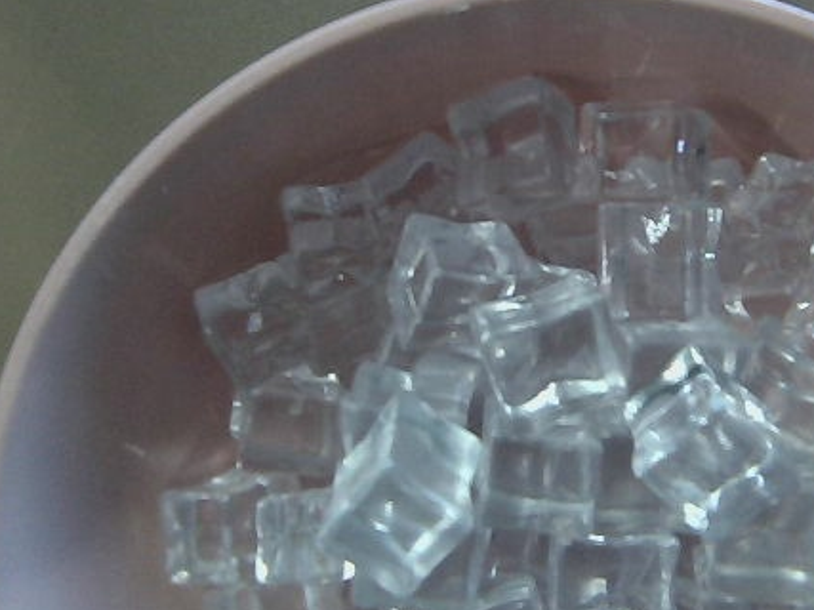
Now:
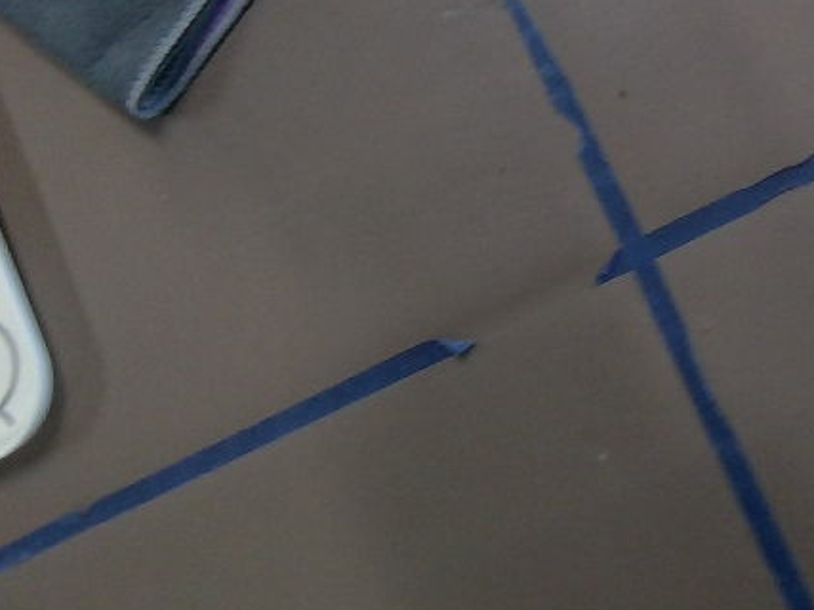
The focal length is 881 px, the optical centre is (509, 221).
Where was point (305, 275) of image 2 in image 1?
out of view
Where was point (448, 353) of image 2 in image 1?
out of view
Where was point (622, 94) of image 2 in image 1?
out of view
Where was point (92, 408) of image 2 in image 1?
out of view
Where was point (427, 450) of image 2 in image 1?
out of view
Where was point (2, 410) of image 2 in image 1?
out of view
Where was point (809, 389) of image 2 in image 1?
out of view
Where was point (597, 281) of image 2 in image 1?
out of view
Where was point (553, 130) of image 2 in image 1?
out of view
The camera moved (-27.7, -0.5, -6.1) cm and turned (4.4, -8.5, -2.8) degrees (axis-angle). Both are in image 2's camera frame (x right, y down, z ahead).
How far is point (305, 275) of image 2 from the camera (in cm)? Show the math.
Same point in image 1: out of view, so can't triangulate
Depth by eye ≈ 36.4 cm
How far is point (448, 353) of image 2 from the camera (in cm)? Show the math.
Same point in image 1: out of view, so can't triangulate
Depth by eye ≈ 35.3 cm
